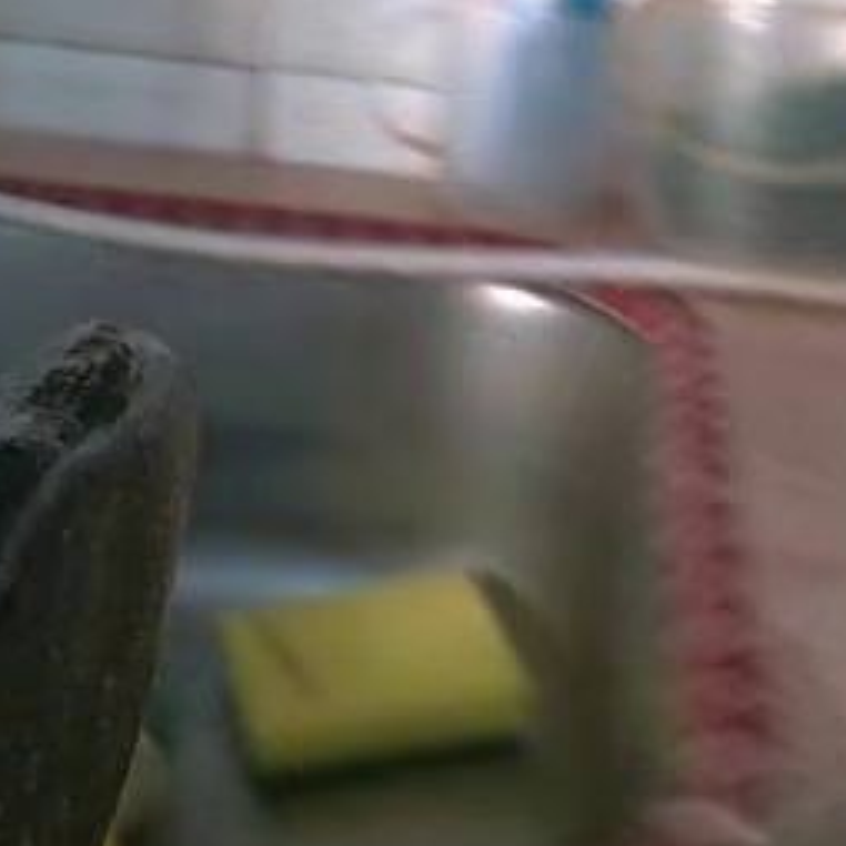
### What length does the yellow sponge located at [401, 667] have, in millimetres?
Approximately 94 mm.

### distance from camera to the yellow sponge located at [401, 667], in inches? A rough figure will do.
The depth is 18 in.

